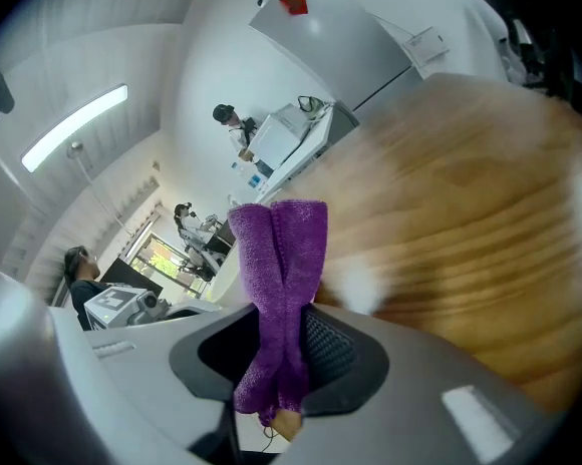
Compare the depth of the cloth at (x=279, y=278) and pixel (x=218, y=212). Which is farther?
Looks like pixel (x=218, y=212).
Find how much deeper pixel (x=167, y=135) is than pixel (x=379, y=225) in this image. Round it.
That's about 1.8 m.
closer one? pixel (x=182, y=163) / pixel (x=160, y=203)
Pixel (x=182, y=163), by the look of it.
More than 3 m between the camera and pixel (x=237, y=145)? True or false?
false
